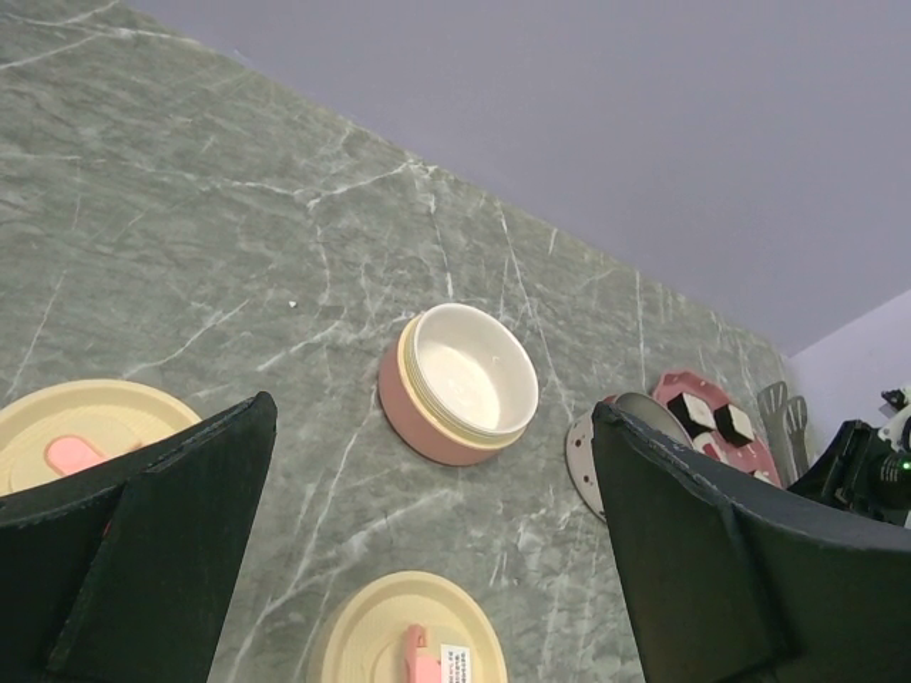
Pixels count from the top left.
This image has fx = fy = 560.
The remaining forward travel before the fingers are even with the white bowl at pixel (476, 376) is 191 millimeters.
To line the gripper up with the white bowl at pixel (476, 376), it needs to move 22 millimeters right.
